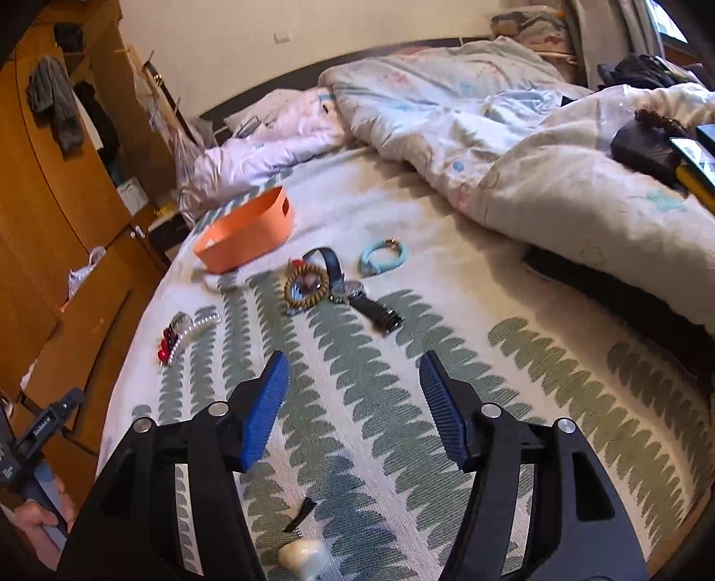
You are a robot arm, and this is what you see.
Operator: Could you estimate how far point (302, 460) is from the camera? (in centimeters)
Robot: ~18.2 cm
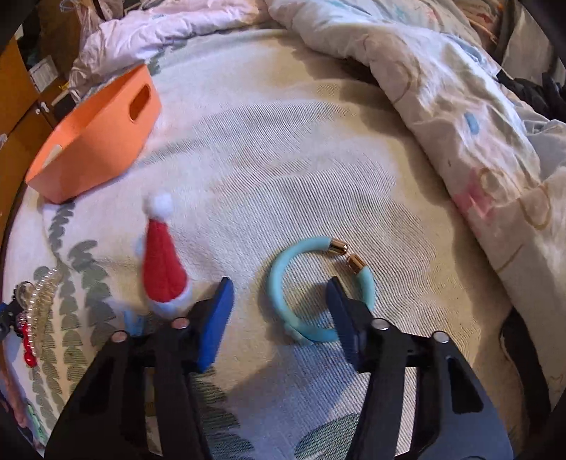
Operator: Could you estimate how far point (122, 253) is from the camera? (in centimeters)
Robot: ~12.0 cm
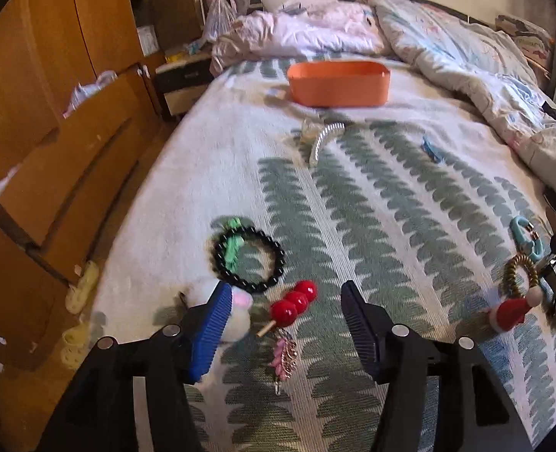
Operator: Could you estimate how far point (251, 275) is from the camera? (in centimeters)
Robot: ~20.4 cm
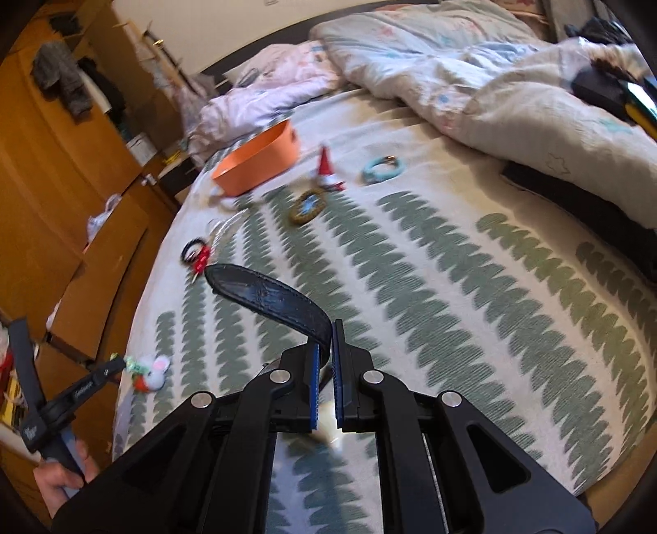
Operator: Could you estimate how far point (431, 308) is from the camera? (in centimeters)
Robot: ~19.1 cm
